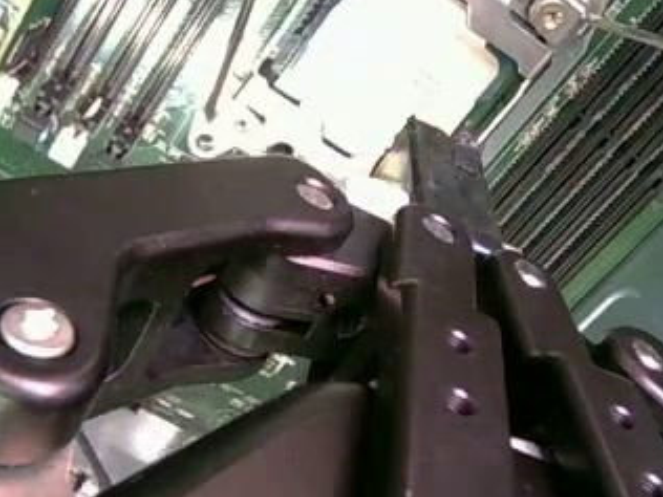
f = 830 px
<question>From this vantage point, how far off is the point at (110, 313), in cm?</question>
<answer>7.7</answer>
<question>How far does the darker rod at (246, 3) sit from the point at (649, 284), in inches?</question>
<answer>5.2</answer>
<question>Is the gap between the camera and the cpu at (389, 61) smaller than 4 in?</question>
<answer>No.</answer>
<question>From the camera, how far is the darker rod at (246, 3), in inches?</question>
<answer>8.1</answer>
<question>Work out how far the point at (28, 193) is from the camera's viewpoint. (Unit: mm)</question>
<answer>86</answer>
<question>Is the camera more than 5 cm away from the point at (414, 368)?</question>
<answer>Yes.</answer>
